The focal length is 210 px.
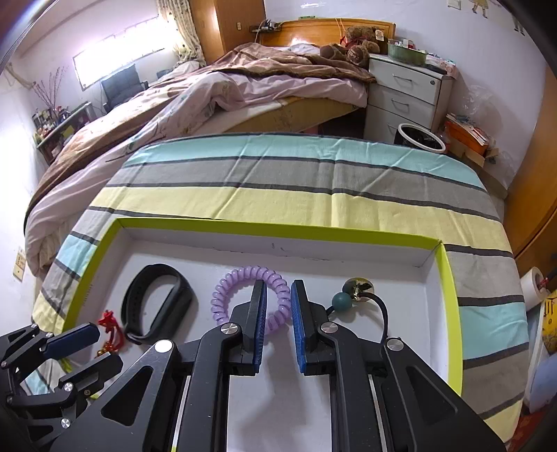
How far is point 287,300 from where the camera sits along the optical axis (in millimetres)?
131

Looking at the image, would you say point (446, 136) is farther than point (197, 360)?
Yes

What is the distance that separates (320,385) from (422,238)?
0.372 ft

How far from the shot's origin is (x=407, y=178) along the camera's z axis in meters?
0.200

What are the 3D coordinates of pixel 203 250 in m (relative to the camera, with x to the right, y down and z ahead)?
(-0.060, 0.014, 0.167)

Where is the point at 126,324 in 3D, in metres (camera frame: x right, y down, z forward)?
(-0.107, 0.065, 0.114)

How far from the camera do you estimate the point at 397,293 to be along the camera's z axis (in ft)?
0.425

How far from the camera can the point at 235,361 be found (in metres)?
0.065

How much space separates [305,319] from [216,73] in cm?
79.8

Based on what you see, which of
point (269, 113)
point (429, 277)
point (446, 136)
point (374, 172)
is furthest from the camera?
point (446, 136)

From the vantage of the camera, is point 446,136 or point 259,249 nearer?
point 259,249

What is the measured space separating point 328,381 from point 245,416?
0.178 ft

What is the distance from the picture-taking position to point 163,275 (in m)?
0.157

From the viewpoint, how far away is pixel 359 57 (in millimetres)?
751

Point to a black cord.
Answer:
(352, 292)

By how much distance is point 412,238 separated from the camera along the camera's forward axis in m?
0.121

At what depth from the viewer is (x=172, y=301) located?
12.5cm

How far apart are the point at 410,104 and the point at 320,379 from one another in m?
1.145
